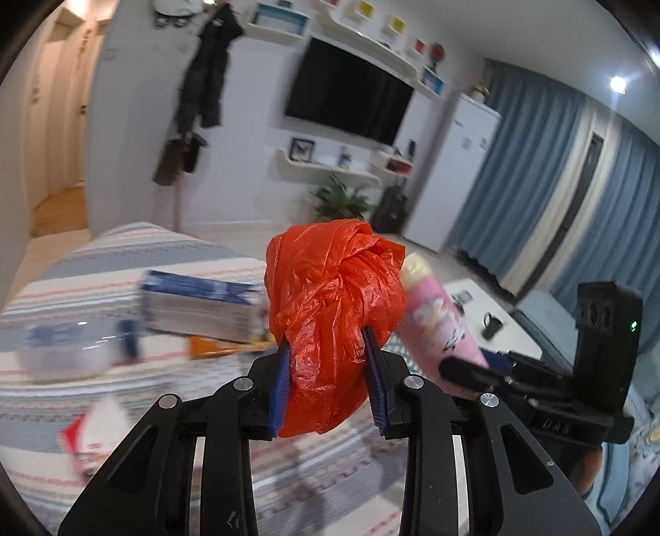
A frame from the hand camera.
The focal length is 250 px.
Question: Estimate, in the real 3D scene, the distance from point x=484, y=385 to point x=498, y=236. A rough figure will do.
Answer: About 2726 millimetres.

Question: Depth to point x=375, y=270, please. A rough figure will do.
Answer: About 134 millimetres.

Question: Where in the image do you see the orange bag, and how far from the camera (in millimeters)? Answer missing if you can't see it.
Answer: x=330, y=313, 109 millimetres

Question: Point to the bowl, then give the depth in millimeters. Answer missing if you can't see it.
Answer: missing

